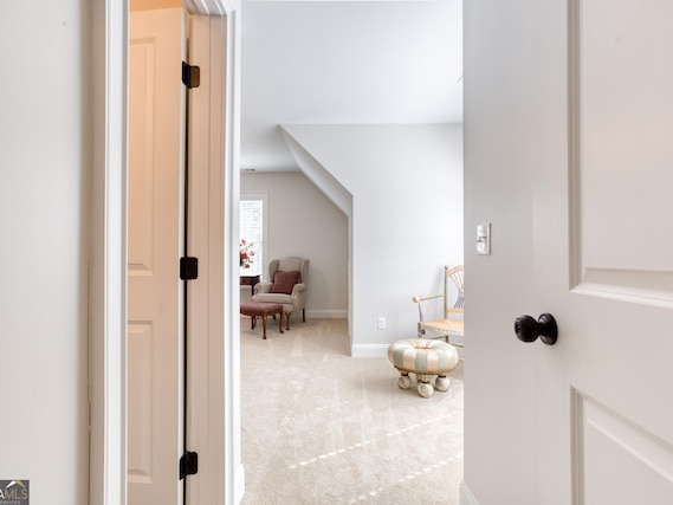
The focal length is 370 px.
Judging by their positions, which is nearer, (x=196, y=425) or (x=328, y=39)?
(x=196, y=425)

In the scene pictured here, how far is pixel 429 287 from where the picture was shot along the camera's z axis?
403 centimetres

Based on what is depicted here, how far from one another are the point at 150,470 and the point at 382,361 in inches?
106

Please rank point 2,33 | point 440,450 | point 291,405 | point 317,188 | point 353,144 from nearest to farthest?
point 2,33
point 440,450
point 291,405
point 353,144
point 317,188

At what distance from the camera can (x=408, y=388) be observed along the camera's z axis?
3.03 meters

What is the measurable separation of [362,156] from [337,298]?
294 cm

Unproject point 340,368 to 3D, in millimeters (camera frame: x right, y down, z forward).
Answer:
(33, 1117, 3561)

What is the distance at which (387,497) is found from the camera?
5.46ft

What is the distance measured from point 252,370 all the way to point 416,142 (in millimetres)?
2883

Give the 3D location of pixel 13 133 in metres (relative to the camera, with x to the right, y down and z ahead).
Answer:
(-0.44, -0.16, 0.50)

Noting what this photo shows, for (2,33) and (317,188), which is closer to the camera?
(2,33)

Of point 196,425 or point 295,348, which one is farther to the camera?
point 295,348

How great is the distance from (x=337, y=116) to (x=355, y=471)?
10.3 feet

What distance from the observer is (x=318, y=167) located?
4.19 metres

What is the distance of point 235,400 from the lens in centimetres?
153

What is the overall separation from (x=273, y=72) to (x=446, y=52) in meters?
1.28

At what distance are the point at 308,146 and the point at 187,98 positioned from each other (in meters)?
2.61

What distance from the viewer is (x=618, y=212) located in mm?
596

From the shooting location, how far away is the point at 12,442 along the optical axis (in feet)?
1.63

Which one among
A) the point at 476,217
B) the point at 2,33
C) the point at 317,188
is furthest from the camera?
the point at 317,188

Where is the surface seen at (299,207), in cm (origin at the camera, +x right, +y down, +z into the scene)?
(-64, -78, 636)

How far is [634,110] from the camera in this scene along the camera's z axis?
22.2 inches

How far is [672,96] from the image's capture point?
50 centimetres
